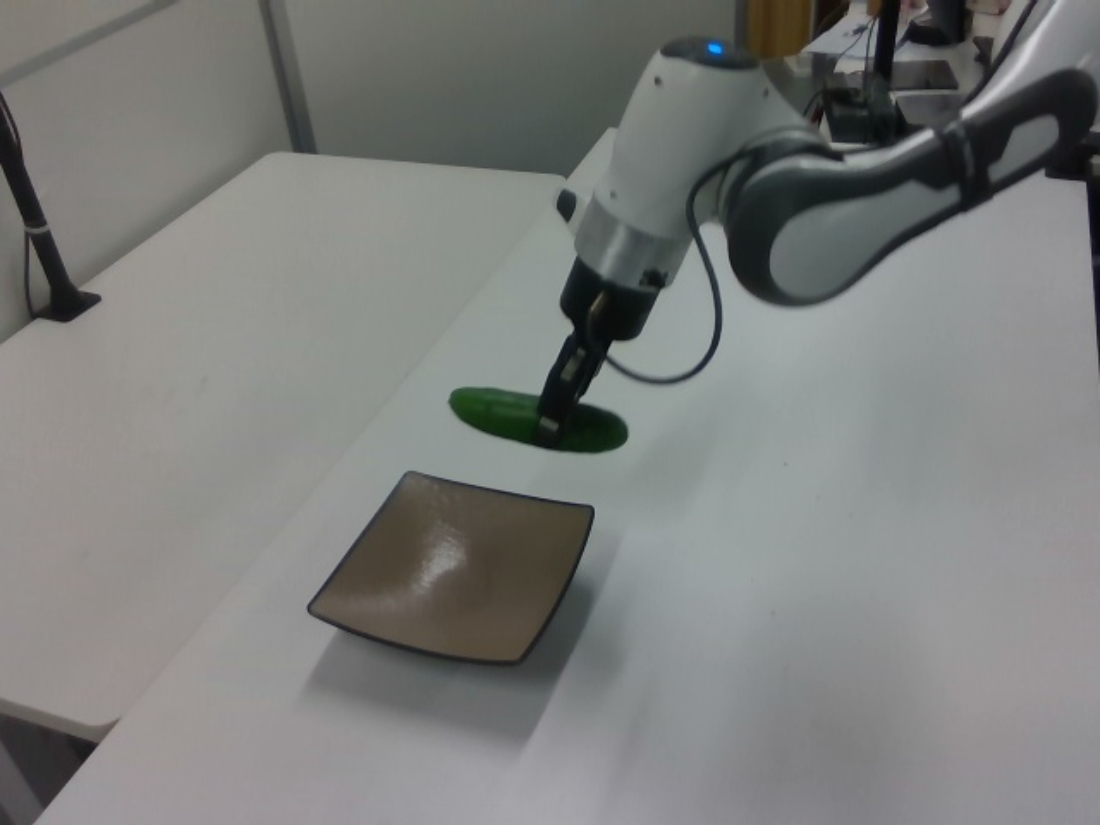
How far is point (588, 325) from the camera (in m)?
0.84
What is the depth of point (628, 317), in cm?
84.1
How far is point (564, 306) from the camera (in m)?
0.86
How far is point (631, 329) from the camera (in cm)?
85.2
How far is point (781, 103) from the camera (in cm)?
76.8
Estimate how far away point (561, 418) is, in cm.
87.6
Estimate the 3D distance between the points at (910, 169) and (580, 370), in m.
0.30
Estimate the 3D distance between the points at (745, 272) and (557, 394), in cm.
19.7
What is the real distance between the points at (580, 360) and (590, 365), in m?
0.03
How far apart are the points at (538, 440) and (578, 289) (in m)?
0.15
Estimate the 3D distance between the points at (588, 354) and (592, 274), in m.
0.07
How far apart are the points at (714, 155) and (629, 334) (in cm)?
16.5
